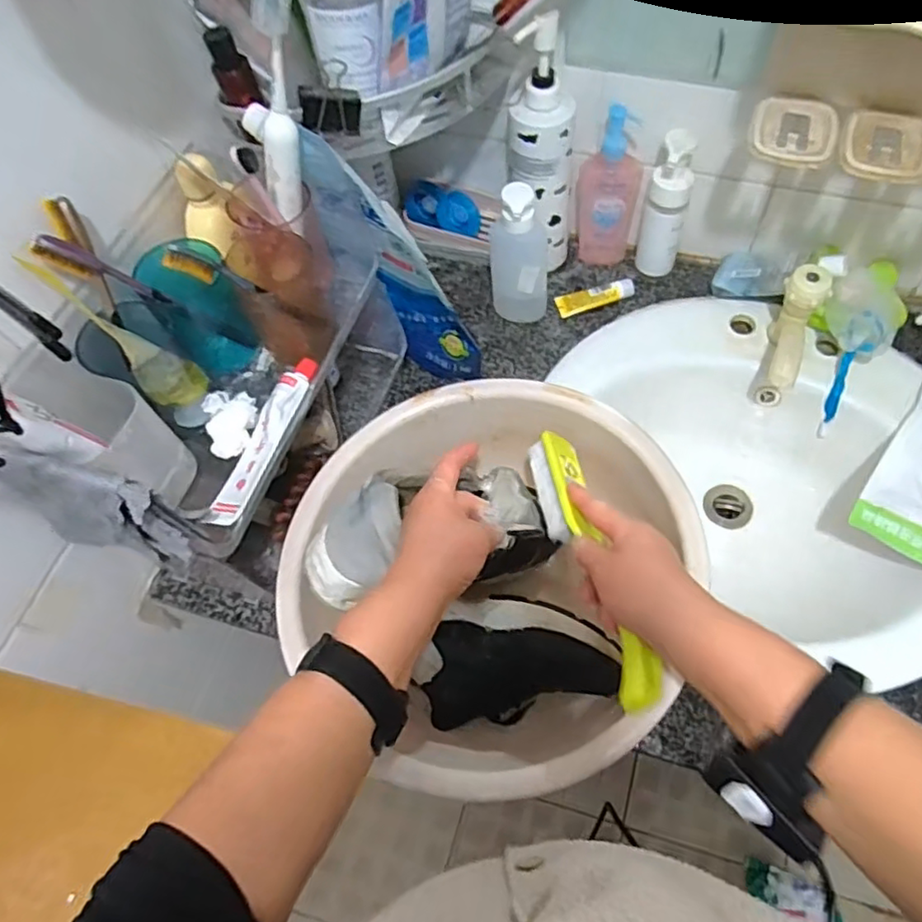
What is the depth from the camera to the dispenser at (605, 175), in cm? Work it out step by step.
Edge pixels: (623, 105), (592, 265)
Real span across the line of sight ≈ 18.6 cm
Apparent span = √((623 − 592)² + (265 − 105)²) = 163 px
Focal length ≈ 630 px
Distance = focal length × real span ÷ apparent span = 630 × 18.6 ÷ 163 = 71.9 cm
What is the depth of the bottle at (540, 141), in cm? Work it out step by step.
Edge pixels: (557, 10), (547, 235)
Real span across the line of sight ≈ 24.0 cm
Apparent span = √((557 − 547)² + (235 − 10)²) = 225 px
Distance = focal length × real span ÷ apparent span = 630 × 24.0 ÷ 225 = 67.2 cm
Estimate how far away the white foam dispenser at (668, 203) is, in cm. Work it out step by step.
Edge pixels: (683, 129), (648, 277)
Real span across the line of sight ≈ 17.1 cm
Apparent span = √((683 − 648)² + (277 − 129)²) = 152 px
Distance = focal length × real span ÷ apparent span = 630 × 17.1 ÷ 152 = 70.9 cm
